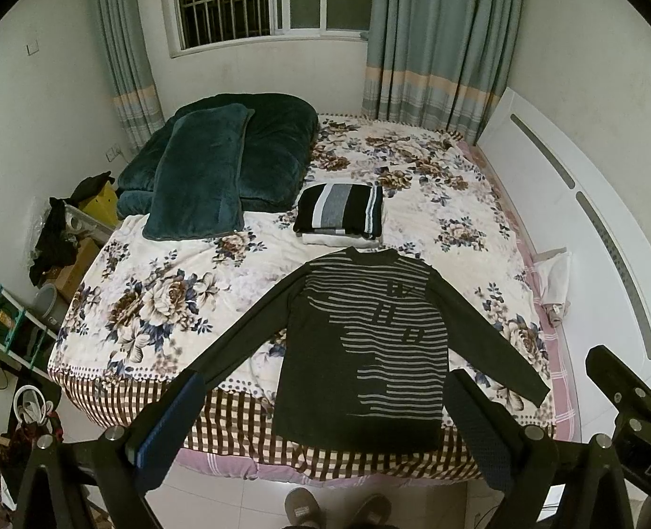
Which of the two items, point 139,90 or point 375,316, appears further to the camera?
point 139,90

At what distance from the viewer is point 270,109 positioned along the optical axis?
1.19 m

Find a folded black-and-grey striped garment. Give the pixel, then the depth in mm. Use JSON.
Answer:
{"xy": [341, 208], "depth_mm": 916}

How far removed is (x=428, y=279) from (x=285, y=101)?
3.477ft

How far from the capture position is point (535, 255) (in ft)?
3.21

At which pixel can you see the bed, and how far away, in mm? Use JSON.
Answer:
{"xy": [170, 297], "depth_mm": 806}

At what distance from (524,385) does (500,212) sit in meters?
0.77

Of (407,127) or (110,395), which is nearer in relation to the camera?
(110,395)

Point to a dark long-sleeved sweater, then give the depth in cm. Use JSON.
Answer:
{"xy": [368, 348], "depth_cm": 71.6}

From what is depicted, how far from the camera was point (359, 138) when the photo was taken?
1.37 m

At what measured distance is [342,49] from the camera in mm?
1410

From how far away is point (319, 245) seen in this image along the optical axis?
0.95 meters

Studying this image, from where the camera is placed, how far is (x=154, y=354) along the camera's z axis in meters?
0.69

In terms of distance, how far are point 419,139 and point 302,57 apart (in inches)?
35.05

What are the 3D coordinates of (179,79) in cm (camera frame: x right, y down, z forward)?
(-100.7, -132.6, 153.2)

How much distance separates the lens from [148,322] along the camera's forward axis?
748 millimetres

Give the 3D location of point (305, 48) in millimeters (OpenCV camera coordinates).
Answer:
(-117, -1344, 1420)

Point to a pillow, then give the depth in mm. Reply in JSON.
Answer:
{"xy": [207, 169], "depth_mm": 988}

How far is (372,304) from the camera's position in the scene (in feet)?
2.63

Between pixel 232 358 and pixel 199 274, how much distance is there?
0.32 m

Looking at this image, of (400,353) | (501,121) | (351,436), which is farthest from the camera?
(501,121)
